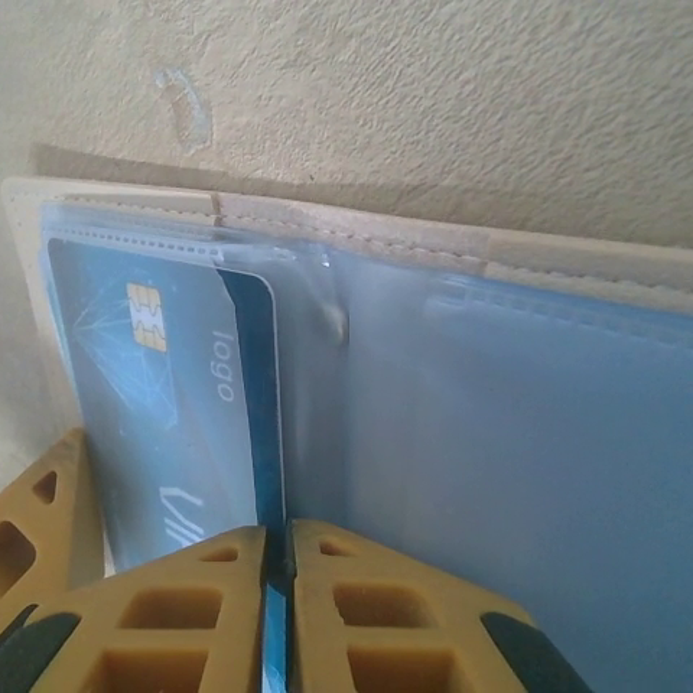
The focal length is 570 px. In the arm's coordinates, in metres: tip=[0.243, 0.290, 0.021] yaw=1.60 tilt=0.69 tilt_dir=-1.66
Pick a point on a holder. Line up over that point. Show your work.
Holder: at (396, 240)
Where the gripper would land: (318, 516)
Error right in the picture ≈ 0.013 m
Error up in the picture ≈ 0.052 m
Picture right, in the arm's axes = (cos(yaw), sin(yaw)) = (cos(1.60), sin(1.60)) = (-0.029, 1.000)
Picture up, in the arm's axes = (-sin(yaw), cos(yaw)) = (-1.000, -0.029)
Move = error right * picture right + error up * picture up = 0.013 * (-0.029, 1.000) + 0.052 * (-1.000, -0.029) = (-0.052, 0.011) m
New position = tip + move = (0.243, 0.290) + (-0.052, 0.011) = (0.191, 0.301) m
Distance to move = sqrt((-0.052)^2 + 0.011^2) = 0.053 m
Lined up to begin with (within 0.02 m)? 0.053 >= 0.02, so no
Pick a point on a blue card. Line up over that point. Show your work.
Blue card: at (179, 420)
Where the gripper would land: (318, 516)
Error right in the picture ≈ -0.024 m
Error up in the picture ≈ 0.016 m
Picture right, in the arm's axes = (cos(yaw), sin(yaw)) = (cos(1.60), sin(1.60)) = (-0.029, 1.000)
Picture up, in the arm's axes = (-sin(yaw), cos(yaw)) = (-1.000, -0.029)
Move = error right * picture right + error up * picture up = -0.024 * (-0.029, 1.000) + 0.016 * (-1.000, -0.029) = (-0.015, -0.024) m
New position = tip + move = (0.243, 0.290) + (-0.015, -0.024) = (0.228, 0.266) m
Distance to move = sqrt((-0.015)^2 + (-0.024)^2) = 0.028 m
Lined up to begin with (within 0.02 m)? 0.028 >= 0.02, so no
